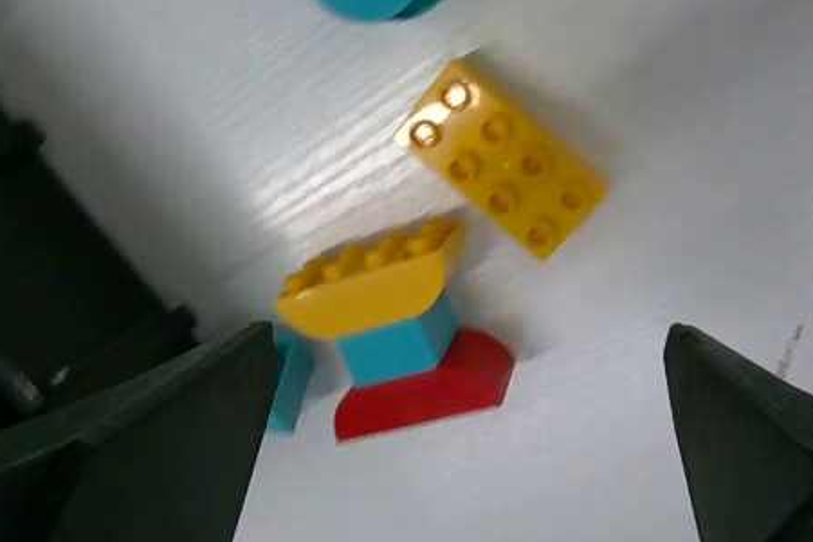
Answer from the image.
Which horizontal direction in the camera image points from the orange-yellow lego at (521, 175) toward the yellow curved brick at (374, 283): left or right? Answer: left
A bar sliding in from the right side of the image would reach which one last, the orange-yellow lego at (521, 175) or the yellow curved brick at (374, 283)? Answer: the yellow curved brick
